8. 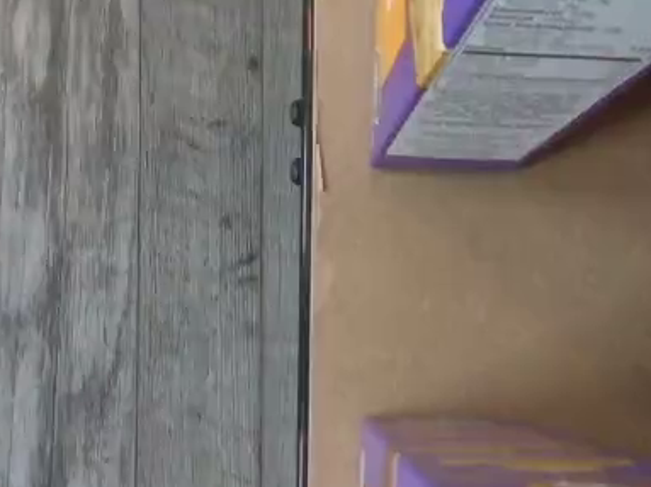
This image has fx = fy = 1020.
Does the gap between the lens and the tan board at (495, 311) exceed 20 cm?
yes
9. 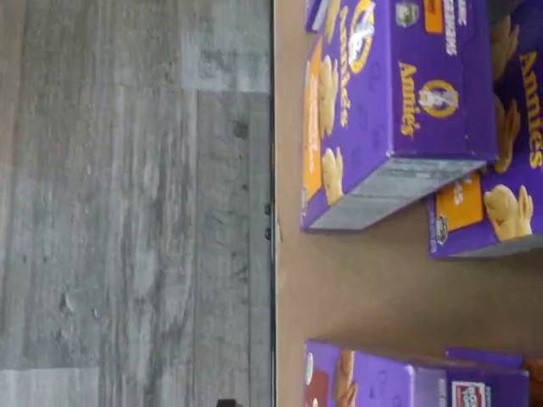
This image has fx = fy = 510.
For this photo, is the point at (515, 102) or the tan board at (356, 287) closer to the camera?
the point at (515, 102)
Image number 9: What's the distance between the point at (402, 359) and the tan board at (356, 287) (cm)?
around 18 cm
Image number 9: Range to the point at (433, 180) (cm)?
around 24 cm
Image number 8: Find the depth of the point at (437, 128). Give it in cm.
around 27 cm
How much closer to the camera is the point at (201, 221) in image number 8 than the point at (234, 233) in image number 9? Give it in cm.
6 cm
